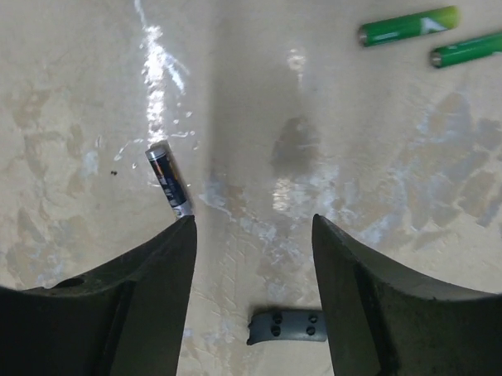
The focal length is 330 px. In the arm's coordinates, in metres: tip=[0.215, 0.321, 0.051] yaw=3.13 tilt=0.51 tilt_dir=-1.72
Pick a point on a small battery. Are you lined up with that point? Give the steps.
Small battery: at (436, 20)
Going straight down, the gripper lands at: (249, 188)
Error right in the picture ~ 0.086 m
Error up in the picture ~ 0.087 m
Picture right, in the arm's axes = (cos(yaw), sin(yaw)) = (cos(3.13), sin(3.13)) = (-1.000, 0.012)
Picture up, in the arm's axes = (-sin(yaw), cos(yaw)) = (-0.012, -1.000)
Move = error right * picture right + error up * picture up = 0.086 * (-1.000, 0.012) + 0.087 * (-0.012, -1.000) = (-0.087, -0.086) m
Target = tip + move = (0.215, 0.321) + (-0.087, -0.086) = (0.128, 0.235) m
Distance to move = sqrt((-0.087)**2 + (-0.086)**2) = 0.122 m
Lined up (within 0.02 m)? 0.122 >= 0.02, so no
